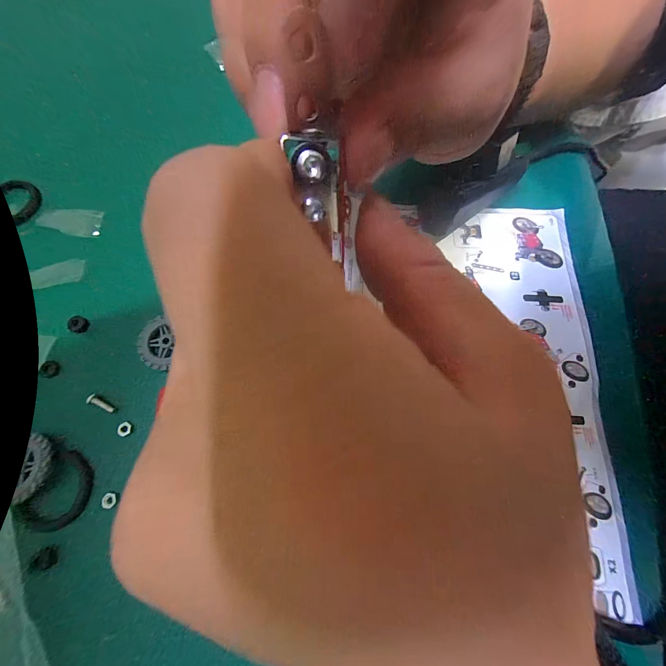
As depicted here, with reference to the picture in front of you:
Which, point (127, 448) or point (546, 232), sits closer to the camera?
point (127, 448)

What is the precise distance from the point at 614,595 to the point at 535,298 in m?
0.149

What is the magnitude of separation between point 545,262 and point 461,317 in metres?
0.164

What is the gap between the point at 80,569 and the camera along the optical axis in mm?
150

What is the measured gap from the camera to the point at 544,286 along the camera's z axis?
0.184 meters

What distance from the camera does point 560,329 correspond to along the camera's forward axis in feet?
0.574

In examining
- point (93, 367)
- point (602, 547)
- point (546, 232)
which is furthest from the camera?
point (546, 232)

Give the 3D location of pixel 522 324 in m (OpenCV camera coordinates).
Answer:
(0.113, -0.005, 0.178)

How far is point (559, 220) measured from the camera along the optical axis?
0.652ft

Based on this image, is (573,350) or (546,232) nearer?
(573,350)

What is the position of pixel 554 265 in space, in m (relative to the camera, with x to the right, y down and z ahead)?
(0.141, -0.043, 0.189)

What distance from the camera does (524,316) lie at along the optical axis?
178mm

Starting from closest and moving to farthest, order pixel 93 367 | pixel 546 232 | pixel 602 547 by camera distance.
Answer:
pixel 602 547, pixel 93 367, pixel 546 232

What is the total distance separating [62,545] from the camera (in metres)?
0.149

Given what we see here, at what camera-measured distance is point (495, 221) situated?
20.0 cm

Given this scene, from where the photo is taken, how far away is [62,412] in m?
0.165

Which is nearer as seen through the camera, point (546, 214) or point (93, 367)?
point (93, 367)

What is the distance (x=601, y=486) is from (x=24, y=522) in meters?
0.288

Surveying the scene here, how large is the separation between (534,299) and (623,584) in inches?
5.70

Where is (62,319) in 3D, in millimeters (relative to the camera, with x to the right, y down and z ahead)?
(-165, -8, 181)

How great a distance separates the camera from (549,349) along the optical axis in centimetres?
17.2

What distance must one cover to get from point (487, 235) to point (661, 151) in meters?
0.629

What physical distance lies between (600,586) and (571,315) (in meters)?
0.135
